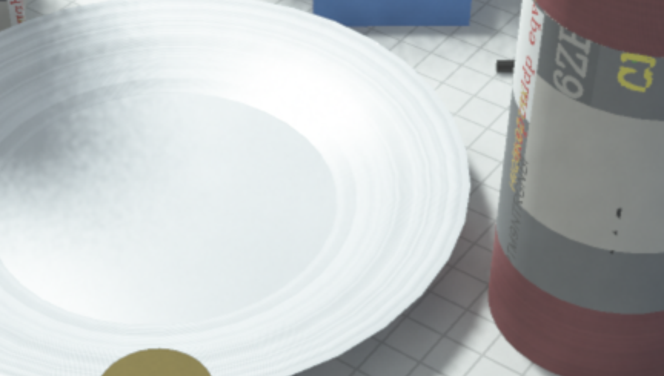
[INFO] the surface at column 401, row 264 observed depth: 59 cm.
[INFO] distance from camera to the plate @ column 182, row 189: 64 cm.
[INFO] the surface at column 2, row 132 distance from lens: 67 cm.
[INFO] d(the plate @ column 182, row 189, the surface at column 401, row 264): 11 cm.
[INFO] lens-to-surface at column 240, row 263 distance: 61 cm.
